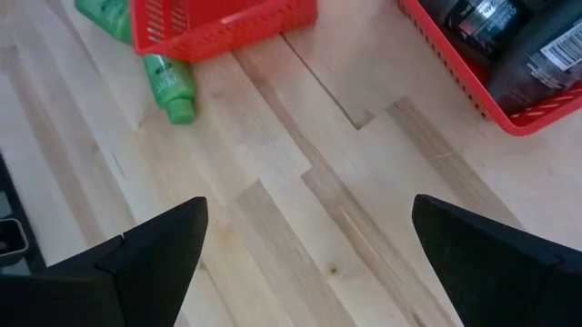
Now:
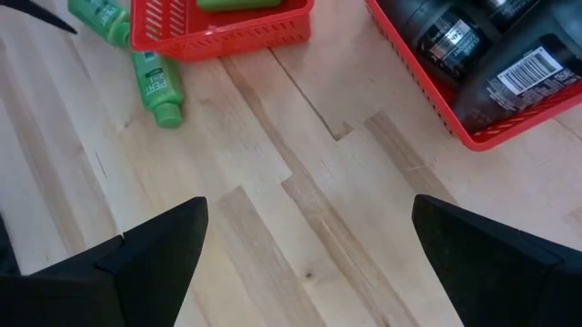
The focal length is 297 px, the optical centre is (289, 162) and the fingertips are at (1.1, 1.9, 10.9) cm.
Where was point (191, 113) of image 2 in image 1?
[204, 107]
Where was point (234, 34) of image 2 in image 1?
[239, 23]
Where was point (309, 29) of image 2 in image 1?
[317, 7]
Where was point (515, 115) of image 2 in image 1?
[560, 94]
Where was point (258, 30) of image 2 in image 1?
[264, 16]
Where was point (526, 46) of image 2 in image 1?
[577, 14]
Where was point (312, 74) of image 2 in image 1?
[328, 60]
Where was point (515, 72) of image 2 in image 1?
[562, 44]
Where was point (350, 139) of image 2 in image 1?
[372, 127]
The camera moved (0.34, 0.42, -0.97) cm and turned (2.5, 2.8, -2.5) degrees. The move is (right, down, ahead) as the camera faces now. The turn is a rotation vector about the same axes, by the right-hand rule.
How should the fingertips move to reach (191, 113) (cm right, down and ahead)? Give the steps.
Match in image 1: (204, 107)
Lens distortion: small
Corrected for the turn = (204, 107) rotated by (-2.5, -2.8, 2.5) degrees = (191, 116)
Disparity in y = 116 - 113 = 3 px, too small to triangulate
Depth: about 27.9 cm
Right of the camera = (x - centre x) * depth / focal length = (191 - 289) * 27.9 / 297 = -9.2 cm
Down from the camera = (y - centre y) * depth / focal length = (113 - 162) * 27.9 / 297 = -4.6 cm
Offset = (right, down, depth) - fingertips = (-9.2, -4.6, 27.9) - (1.1, 1.9, 10.9) = (-10.3, -6.5, 17.0) cm
Between the fingers? no
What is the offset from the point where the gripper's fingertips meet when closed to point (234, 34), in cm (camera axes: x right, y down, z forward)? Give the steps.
Match in image 1: (239, 23)
Lens distortion: small
Corrected for the turn = (239, 23) rotated by (-2.5, -2.8, 2.5) degrees = (231, 35)
Disparity in x = 231 - 234 = -3 px, too small to triangulate
Depth: about 22.3 cm
Right of the camera: about -4.1 cm
Down from the camera: about -9.8 cm
Offset = (right, down, depth) - fingertips = (-4.1, -9.8, 22.3) - (1.1, 1.9, 10.9) = (-5.2, -11.7, 11.4) cm
Between the fingers? no
